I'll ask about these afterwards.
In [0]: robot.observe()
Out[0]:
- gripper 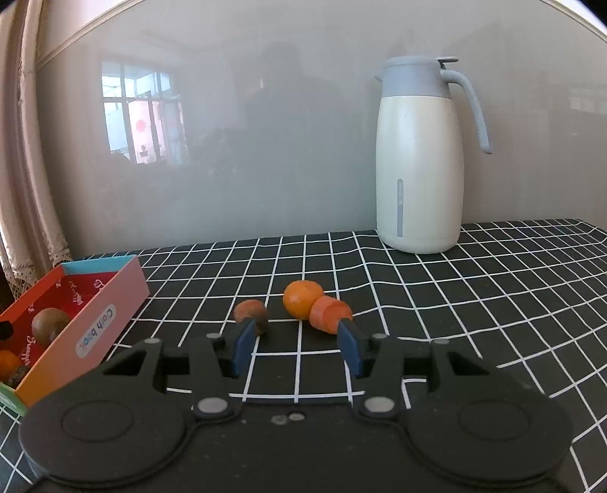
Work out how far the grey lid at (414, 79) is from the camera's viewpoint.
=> Its depth is about 0.267 m.
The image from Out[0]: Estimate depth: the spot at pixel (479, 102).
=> The spot at pixel (479, 102) sits about 0.241 m away.
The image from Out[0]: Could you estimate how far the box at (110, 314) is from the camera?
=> The depth is 0.243 m.
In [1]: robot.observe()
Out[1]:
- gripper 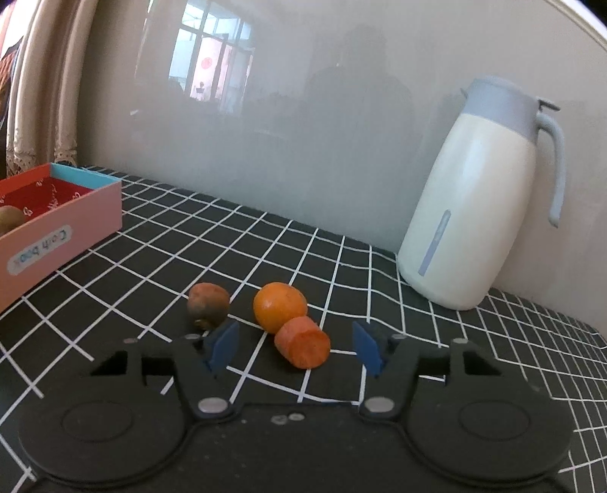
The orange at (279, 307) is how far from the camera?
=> It's 0.186 m away.
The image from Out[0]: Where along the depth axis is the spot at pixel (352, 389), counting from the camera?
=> Around 0.185 m.
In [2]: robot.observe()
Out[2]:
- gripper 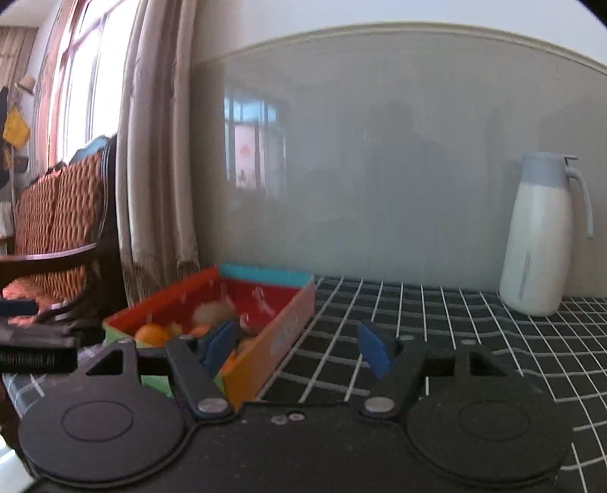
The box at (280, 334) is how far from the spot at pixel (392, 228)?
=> About 0.331 m, straight-line.
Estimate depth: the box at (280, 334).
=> Close to 0.281 m.
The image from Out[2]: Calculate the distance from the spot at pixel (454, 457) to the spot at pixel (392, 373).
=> About 0.033 m, straight-line.
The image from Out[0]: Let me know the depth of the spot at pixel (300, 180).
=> Estimated at 0.443 m.
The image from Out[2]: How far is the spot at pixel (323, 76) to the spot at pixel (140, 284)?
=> About 0.625 m.
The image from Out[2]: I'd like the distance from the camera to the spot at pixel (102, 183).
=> 0.650 m or so.
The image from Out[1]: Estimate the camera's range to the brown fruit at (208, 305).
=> About 0.179 m.
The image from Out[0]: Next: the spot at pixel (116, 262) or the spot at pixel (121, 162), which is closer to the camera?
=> Going with the spot at pixel (116, 262).
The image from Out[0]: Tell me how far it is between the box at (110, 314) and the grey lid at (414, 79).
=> They're about 0.431 m apart.
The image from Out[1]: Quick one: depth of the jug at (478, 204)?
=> It's about 0.232 m away.
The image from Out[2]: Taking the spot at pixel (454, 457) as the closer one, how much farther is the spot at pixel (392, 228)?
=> Depth difference is 0.476 m.
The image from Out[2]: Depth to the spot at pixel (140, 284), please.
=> 0.605 m or so.
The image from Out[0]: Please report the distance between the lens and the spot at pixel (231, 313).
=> It's 0.284 m away.
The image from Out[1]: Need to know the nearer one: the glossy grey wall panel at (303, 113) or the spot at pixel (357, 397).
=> The spot at pixel (357, 397).
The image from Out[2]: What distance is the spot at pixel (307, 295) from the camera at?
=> 0.362 m or so.
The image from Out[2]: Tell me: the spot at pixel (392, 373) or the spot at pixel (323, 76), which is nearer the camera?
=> The nearer one is the spot at pixel (392, 373).
